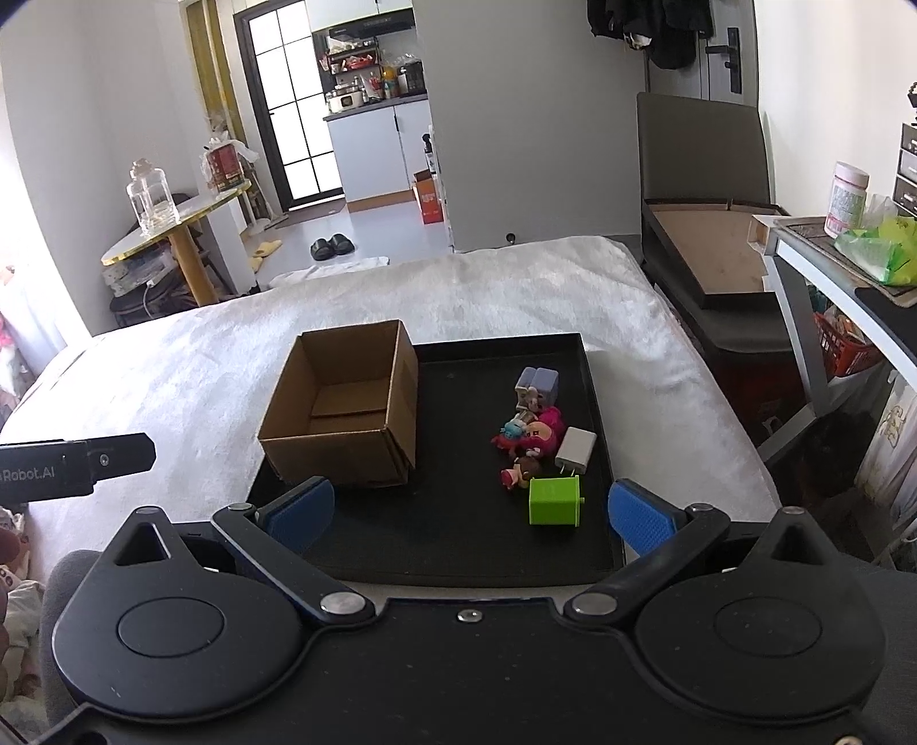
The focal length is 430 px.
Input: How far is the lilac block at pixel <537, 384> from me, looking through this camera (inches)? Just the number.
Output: 20.1
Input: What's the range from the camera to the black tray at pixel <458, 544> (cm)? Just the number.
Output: 40.9
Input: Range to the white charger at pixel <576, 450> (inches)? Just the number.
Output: 18.0
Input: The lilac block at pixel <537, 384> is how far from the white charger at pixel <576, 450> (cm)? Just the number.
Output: 9.7
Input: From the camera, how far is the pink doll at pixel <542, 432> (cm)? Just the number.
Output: 46.6
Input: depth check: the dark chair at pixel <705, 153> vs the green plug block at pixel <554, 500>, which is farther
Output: dark chair
